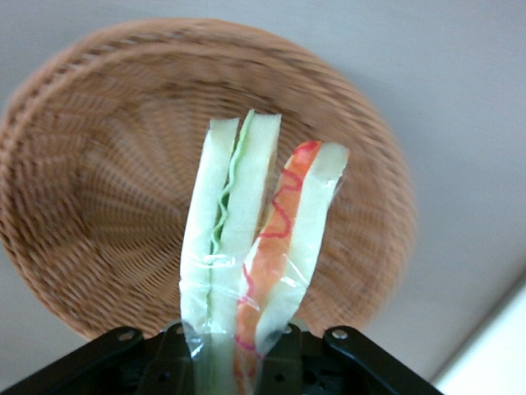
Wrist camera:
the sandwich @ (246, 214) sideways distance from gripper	Right: 0.2 in
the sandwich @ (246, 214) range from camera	4.1 in
